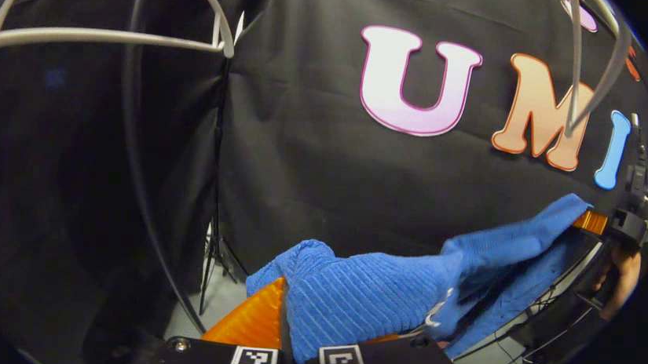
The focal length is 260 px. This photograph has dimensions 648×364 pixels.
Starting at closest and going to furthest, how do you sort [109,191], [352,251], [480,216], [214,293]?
[109,191], [480,216], [352,251], [214,293]

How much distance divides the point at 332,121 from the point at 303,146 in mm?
110

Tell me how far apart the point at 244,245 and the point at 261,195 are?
0.884ft

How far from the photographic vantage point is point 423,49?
516mm

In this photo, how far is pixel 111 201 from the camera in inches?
13.87

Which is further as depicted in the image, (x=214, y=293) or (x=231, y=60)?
(x=214, y=293)

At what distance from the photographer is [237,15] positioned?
0.49 metres

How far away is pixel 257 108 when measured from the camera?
24.95 inches

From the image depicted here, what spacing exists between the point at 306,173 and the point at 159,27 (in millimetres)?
557

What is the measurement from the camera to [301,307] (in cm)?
9.4

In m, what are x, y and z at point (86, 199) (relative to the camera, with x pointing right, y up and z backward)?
(-0.399, -0.042, -0.283)

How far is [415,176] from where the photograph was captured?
62.2 cm

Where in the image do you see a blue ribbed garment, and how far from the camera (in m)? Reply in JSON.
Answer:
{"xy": [375, 290], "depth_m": 0.100}

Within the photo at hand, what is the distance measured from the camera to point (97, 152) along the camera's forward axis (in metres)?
0.28

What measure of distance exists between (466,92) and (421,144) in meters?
0.20

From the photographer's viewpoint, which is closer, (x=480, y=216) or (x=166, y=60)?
(x=166, y=60)

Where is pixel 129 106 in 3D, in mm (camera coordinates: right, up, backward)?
(-154, 68, -147)

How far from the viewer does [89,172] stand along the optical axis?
272 millimetres
